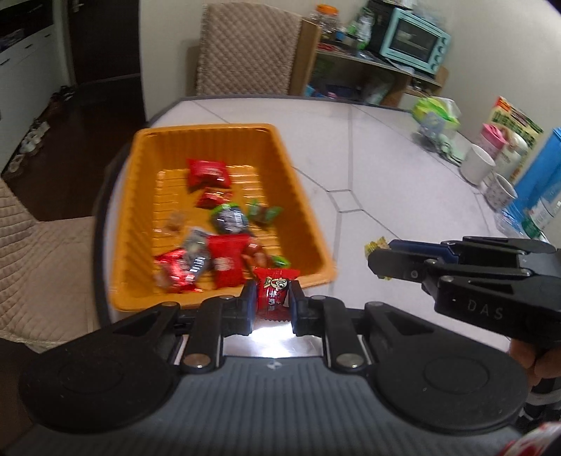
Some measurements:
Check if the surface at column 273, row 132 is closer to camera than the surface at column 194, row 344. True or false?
false

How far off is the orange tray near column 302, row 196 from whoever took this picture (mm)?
about 309 millimetres

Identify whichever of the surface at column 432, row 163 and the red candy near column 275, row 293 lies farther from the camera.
the surface at column 432, row 163

